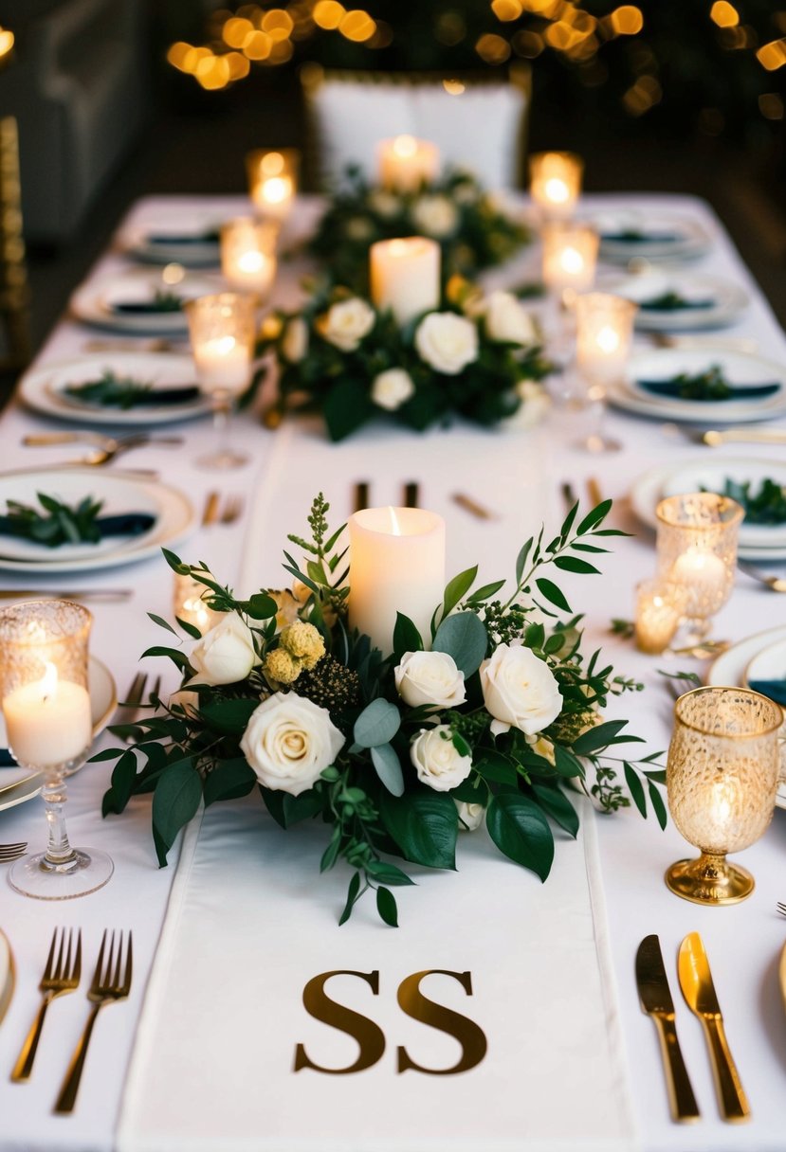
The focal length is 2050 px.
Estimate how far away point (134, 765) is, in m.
1.564
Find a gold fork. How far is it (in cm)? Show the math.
Position in the image: (98, 996)
Edges: (62, 1110), (128, 933)
Apparent span = √((128 - 62)² + (1110 - 933)²) = 189 px
Physical span ≈ 13.0 cm
Depth = focal length × physical span / apparent span = 2050 × 13.0 / 189 = 141.0 cm
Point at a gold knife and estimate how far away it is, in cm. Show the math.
Position in the image: (712, 1027)
Edges: (687, 937), (740, 1121)
Apparent span = √((740 - 687)² + (1121 - 937)²) = 191 px
Physical span ≈ 12.9 cm
Depth = focal length × physical span / apparent span = 2050 × 12.9 / 191 = 138.5 cm
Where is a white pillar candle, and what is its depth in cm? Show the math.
Position in the image: (394, 570)
Edges: (385, 655), (402, 508)
Apparent span = √((402 - 385)² + (655 - 508)²) = 148 px
Physical span ≈ 11.1 cm
Depth = focal length × physical span / apparent span = 2050 × 11.1 / 148 = 153.8 cm
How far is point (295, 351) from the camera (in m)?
2.460
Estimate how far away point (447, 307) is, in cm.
246.9
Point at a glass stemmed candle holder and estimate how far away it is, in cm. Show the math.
Position in the image: (721, 787)
Edges: (709, 902), (732, 688)
Apparent span = √((732 - 709)² + (902 - 688)²) = 215 px
Physical span ≈ 15.4 cm
Depth = focal length × physical span / apparent span = 2050 × 15.4 / 215 = 146.8 cm
